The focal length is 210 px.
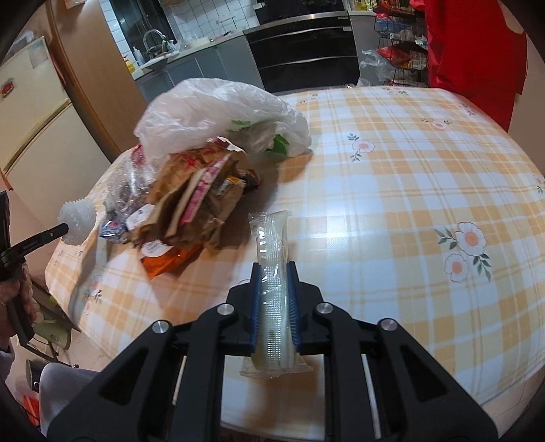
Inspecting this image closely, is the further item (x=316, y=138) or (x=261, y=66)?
(x=261, y=66)

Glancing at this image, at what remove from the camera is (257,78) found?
1660 mm

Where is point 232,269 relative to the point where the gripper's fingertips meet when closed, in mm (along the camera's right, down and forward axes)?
(-38, 11, 57)

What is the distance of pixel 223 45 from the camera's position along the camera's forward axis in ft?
4.548

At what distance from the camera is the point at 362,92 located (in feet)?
1.219

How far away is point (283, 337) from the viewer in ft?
0.278

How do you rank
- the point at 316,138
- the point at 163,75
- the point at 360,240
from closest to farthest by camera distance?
the point at 360,240
the point at 316,138
the point at 163,75

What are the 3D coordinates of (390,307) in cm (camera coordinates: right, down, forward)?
(8.5, 6.5, 12.5)

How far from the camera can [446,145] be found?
0.207 meters

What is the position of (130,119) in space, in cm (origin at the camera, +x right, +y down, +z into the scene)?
(-73.6, -50.9, 80.7)

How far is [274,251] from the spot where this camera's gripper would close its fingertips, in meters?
0.015

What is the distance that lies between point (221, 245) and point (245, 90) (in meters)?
0.168

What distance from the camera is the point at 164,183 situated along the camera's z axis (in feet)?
0.630

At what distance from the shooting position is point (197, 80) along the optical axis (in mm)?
192

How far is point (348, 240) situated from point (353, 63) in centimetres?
184.5

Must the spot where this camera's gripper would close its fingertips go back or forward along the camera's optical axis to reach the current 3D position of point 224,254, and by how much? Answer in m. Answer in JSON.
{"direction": "forward", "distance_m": 0.070}

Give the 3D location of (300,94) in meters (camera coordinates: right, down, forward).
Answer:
(0.065, -0.294, 0.436)

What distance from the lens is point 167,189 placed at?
0.629 feet

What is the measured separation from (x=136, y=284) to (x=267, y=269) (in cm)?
19.0

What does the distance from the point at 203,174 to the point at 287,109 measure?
0.450 ft

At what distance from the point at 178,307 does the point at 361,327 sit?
0.167 m

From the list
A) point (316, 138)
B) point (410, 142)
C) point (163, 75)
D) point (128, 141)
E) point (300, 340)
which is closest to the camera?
point (300, 340)

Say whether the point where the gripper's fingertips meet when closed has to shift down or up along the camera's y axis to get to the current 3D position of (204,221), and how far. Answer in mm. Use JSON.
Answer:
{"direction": "up", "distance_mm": 34}

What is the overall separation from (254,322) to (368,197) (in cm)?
16.9

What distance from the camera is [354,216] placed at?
185 mm

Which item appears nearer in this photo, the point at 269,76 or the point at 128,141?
the point at 128,141

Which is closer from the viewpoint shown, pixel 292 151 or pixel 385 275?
pixel 385 275
